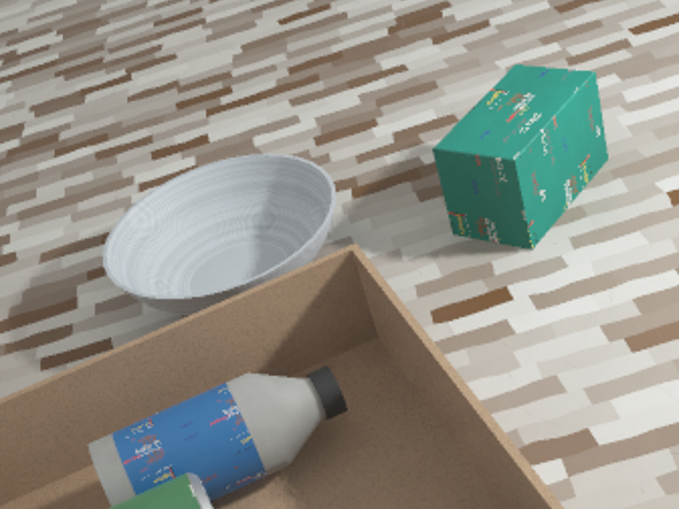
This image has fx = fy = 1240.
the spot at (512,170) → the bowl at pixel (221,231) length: 9.8 inches.
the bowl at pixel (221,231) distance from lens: 37.8 inches.
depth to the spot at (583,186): 35.3 inches.
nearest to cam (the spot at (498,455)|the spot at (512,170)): The spot at (498,455).
